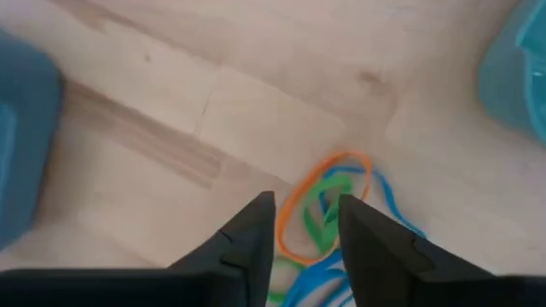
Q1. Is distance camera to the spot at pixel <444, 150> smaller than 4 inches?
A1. No.

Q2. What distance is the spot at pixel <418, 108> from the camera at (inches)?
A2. The spot at pixel <418, 108> sits about 6.5 inches away.

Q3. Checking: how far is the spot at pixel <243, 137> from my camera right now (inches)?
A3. Roughly 7.2 inches from the viewpoint.

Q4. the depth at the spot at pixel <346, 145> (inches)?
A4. That's 6.9 inches.

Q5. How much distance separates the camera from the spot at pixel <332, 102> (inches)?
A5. Roughly 6.7 inches from the viewpoint.

